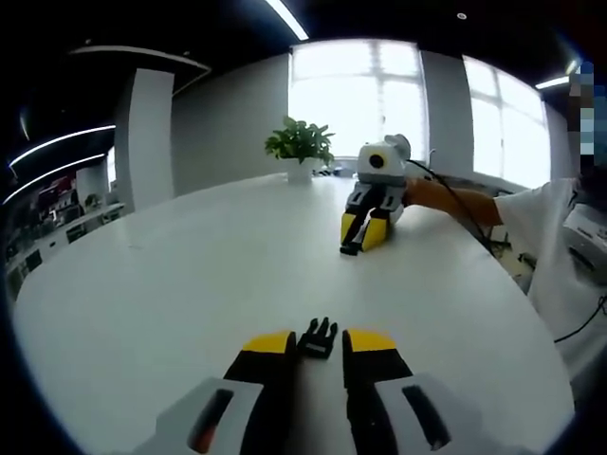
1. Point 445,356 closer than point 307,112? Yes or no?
yes
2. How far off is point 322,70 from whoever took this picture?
1907 millimetres
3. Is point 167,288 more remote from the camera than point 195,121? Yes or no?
no
